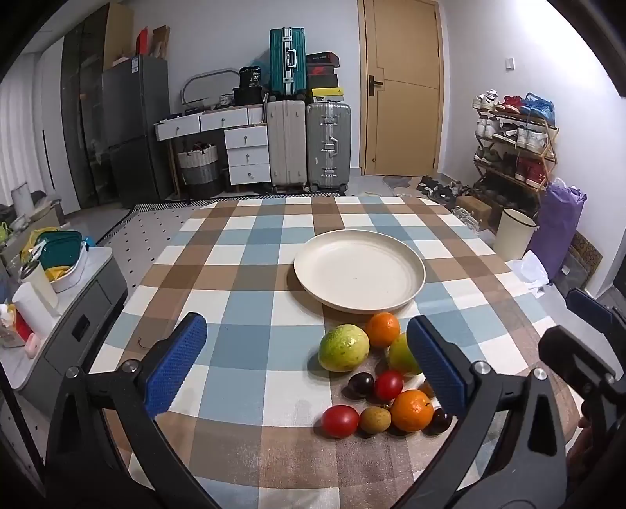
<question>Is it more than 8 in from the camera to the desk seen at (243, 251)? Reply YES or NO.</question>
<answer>YES.</answer>
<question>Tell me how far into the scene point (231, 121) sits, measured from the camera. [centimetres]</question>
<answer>163.4 cm.</answer>
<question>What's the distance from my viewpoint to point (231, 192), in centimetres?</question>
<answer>200.0 cm.</answer>
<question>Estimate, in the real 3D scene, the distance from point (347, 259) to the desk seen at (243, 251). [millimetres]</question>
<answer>186 mm.</answer>
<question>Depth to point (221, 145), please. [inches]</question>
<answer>75.3 in.</answer>
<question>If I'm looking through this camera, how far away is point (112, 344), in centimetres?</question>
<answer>22.9 cm.</answer>
